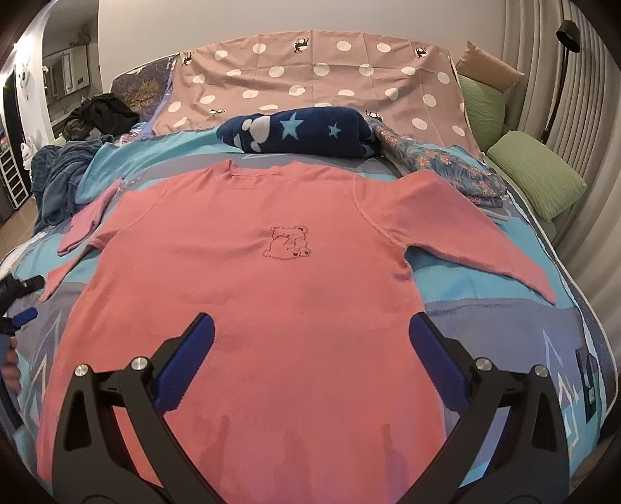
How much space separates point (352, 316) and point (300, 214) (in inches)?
5.73

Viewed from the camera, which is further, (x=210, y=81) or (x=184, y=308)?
(x=210, y=81)

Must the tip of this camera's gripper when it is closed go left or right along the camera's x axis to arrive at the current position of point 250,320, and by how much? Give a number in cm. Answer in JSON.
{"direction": "left", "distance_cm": 5.1}

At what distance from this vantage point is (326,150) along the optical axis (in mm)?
412

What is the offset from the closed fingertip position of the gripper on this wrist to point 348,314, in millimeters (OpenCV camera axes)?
(30, 21, 63)

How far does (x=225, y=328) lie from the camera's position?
0.18 m

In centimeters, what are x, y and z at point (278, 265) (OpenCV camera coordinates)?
(-3.2, 1.9, 23.0)

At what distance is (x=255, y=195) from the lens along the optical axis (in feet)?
1.04

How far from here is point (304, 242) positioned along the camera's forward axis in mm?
254

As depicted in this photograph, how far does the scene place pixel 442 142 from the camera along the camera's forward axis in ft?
2.52

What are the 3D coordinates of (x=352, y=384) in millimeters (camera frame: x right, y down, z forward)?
(30, 100, 149)

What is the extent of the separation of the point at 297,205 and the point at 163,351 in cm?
25.1

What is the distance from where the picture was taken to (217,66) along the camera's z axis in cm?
83.0

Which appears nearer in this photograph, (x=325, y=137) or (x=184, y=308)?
(x=184, y=308)

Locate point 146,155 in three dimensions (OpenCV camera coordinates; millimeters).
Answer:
(-529, -289, 590)

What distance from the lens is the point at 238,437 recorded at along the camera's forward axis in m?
0.12

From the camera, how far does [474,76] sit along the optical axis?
31.19 inches

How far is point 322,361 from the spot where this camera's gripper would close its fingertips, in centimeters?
6.0

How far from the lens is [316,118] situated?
15.46 inches

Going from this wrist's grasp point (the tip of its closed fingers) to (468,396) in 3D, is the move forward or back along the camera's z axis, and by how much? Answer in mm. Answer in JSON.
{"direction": "back", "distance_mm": 76}

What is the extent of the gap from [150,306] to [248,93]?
0.96 meters

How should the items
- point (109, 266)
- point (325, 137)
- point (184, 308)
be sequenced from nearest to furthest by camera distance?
1. point (184, 308)
2. point (109, 266)
3. point (325, 137)

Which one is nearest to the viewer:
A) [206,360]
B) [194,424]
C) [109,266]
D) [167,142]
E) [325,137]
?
[194,424]

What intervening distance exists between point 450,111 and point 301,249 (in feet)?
3.47

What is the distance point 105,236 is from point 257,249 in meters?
0.24

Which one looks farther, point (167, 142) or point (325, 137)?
point (167, 142)

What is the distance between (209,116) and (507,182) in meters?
1.12
